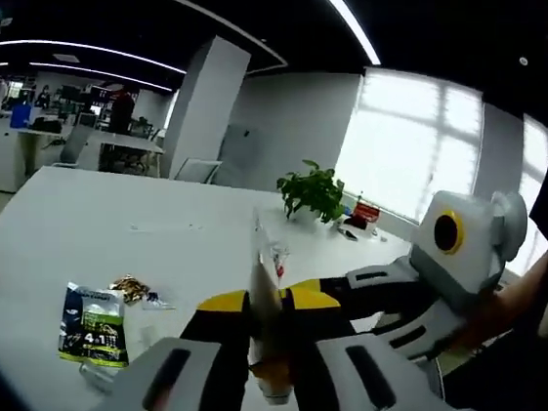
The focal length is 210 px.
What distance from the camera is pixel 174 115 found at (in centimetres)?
269.8

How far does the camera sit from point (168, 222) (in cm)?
62.1

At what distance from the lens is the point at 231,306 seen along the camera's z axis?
3.61 inches

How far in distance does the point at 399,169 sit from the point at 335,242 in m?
1.761

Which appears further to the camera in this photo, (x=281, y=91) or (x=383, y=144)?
(x=281, y=91)

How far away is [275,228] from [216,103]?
2.589m

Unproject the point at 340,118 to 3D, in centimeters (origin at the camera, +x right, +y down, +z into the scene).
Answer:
(92.6, -118.6, 256.7)

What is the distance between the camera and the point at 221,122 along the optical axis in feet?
9.668

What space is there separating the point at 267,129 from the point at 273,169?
0.725 meters

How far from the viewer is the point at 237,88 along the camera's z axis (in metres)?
2.866

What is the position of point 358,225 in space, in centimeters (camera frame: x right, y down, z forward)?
(65.3, 15.7, 151.2)

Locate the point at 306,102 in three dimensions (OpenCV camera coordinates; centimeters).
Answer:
(51.0, -159.4, 288.8)

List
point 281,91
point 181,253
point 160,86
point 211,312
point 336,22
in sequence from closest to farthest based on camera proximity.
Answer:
point 211,312 → point 181,253 → point 336,22 → point 281,91 → point 160,86

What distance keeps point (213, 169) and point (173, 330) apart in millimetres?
1397

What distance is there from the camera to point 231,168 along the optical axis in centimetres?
377.0

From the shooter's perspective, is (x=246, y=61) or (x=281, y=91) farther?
(x=281, y=91)

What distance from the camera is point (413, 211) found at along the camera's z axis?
2.018 meters

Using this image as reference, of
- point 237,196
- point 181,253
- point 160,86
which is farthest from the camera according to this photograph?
point 160,86

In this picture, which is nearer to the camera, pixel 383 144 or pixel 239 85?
pixel 383 144

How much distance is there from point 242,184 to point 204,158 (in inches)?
33.04

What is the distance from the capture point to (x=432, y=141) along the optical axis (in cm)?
183.7

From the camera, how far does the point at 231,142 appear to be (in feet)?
12.486

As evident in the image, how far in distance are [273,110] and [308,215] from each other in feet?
8.894
